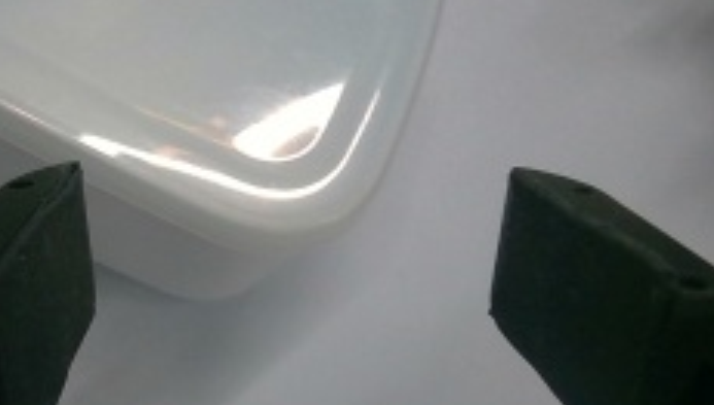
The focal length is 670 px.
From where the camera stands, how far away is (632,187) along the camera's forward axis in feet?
0.915

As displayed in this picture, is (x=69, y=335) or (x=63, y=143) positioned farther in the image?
(x=63, y=143)

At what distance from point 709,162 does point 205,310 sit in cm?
23.4

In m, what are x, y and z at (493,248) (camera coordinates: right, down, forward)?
(0.044, 0.016, 0.233)

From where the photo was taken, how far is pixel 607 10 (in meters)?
0.324

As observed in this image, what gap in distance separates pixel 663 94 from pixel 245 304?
22.2cm

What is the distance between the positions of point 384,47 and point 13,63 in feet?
0.260

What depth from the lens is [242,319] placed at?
0.180m

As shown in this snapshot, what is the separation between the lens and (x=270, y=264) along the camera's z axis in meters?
0.161

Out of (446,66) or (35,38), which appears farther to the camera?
(446,66)

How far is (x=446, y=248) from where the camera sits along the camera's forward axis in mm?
223

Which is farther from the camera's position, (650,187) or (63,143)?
(650,187)

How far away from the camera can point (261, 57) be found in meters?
0.138

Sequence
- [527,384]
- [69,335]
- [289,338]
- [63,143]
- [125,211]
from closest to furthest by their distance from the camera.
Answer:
[69,335] < [63,143] < [125,211] < [289,338] < [527,384]

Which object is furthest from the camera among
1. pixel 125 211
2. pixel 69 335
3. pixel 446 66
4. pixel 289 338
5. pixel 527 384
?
pixel 446 66

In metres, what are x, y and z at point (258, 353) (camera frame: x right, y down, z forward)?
(-0.027, 0.041, 0.178)

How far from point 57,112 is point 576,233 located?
0.087 meters

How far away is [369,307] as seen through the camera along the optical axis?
201mm

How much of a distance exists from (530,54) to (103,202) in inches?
7.93

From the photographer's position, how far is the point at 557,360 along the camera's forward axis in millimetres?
97

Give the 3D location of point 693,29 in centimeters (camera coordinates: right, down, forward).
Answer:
(15.7, -8.2, 35.0)

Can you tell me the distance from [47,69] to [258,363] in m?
0.096

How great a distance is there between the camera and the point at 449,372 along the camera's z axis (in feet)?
0.671
